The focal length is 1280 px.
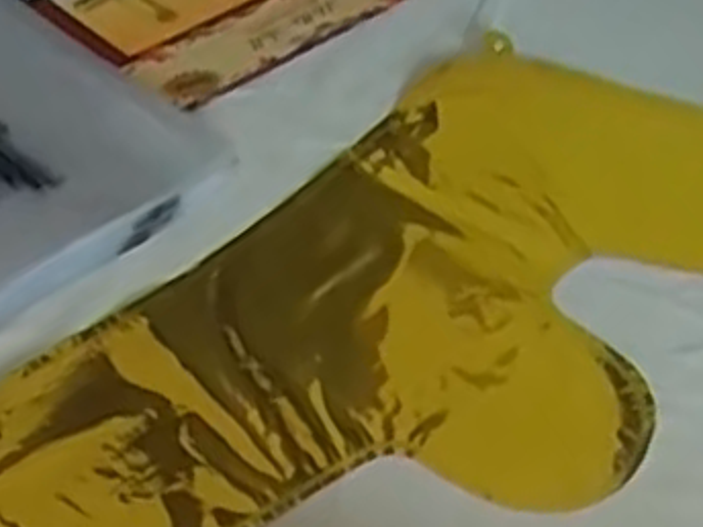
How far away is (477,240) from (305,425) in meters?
0.129

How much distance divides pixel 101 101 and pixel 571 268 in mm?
236

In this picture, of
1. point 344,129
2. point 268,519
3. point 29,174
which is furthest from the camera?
point 344,129

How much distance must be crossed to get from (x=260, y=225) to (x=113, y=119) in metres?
0.097

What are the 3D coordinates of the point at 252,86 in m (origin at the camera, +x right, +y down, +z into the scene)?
(-0.050, -0.088, 0.643)

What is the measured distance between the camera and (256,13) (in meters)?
0.693

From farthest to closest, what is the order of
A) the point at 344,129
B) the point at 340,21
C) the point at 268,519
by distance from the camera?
the point at 340,21, the point at 344,129, the point at 268,519

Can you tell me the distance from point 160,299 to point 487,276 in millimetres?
138

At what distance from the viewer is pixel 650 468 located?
473mm

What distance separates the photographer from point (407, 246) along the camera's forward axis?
0.558m

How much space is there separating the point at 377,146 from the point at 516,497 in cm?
21.0

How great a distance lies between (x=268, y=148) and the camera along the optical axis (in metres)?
0.598

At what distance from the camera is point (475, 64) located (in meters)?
0.654

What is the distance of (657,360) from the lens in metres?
0.516

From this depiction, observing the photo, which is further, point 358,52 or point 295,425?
point 358,52

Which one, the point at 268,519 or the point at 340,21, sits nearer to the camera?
the point at 268,519

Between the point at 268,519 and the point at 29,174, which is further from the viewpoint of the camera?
the point at 29,174

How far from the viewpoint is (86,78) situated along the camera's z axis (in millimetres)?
622

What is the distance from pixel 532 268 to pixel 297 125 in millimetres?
138

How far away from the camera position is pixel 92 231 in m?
0.537

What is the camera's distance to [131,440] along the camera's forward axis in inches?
18.50

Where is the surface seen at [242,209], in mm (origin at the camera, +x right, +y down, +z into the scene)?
(-49, -24, 574)

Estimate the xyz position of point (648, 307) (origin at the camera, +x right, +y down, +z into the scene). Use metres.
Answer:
(0.123, 0.019, 0.538)
